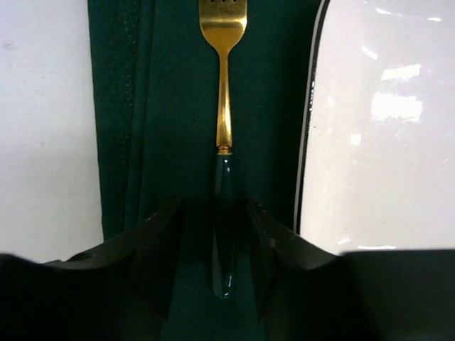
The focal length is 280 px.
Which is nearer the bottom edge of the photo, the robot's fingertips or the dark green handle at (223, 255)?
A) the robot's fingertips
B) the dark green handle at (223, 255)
B) the dark green handle at (223, 255)
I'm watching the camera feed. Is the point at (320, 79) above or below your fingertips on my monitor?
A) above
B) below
A) above
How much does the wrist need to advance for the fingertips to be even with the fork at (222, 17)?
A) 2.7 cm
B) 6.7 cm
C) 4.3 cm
B) 6.7 cm
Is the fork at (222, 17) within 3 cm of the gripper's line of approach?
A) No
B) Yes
A) No
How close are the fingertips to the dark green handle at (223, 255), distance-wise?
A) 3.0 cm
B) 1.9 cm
A) 3.0 cm
